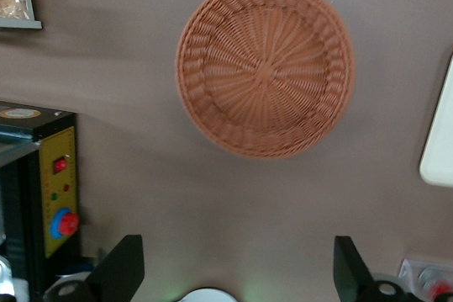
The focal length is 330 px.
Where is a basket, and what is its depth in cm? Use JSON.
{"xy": [265, 67], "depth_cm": 57.3}
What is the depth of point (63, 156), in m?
0.60
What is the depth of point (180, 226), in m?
0.69
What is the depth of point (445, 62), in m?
0.57
